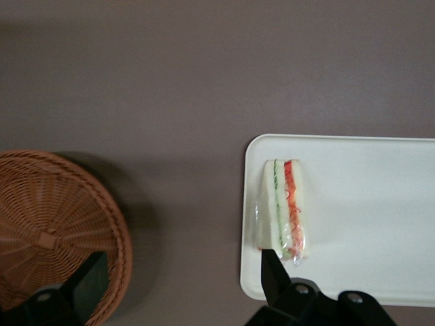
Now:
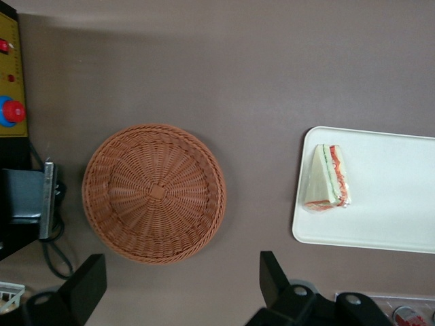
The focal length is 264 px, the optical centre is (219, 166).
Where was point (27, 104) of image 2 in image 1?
out of view
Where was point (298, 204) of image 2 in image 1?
[246, 246]
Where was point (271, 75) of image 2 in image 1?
[189, 64]
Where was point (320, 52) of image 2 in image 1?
[258, 24]
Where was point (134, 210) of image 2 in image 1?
[20, 266]
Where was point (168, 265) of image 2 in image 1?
out of view
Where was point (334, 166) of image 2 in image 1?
[286, 194]
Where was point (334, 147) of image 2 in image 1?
[290, 162]
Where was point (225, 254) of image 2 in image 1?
[153, 316]
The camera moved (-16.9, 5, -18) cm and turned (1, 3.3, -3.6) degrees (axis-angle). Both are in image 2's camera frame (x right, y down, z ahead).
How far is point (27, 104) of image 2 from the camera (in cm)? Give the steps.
Same point in image 1: out of view, so can't triangulate
Depth by eye ~ 56.3 cm
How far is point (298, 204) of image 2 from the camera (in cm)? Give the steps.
Same point in image 1: (246, 246)
Lens distortion: small
Without the rotation = (246, 246) rotated by (-1, -3.3, 3.6) degrees = (226, 252)
Disparity in x = 226 - 298 = -72 px
Pixels from centre = 226 - 219 = 7 px
Depth = (focal length * move right - pixels from centre * move ahead) / disparity = (264 * (-16.9) - 7 * (-18)) / (-72) = (-4461.6 - (-126)) / (-72) = -4335.6 / (-72) = 60.2 cm
